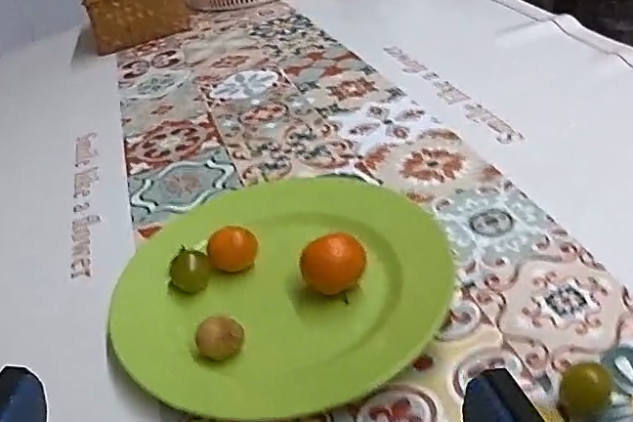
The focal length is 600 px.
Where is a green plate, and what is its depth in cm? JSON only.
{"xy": [312, 354], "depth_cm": 33.8}
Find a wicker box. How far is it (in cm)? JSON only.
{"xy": [133, 6], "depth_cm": 90.9}
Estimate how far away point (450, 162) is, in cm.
47.5
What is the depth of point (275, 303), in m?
0.379
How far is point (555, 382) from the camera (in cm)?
28.5
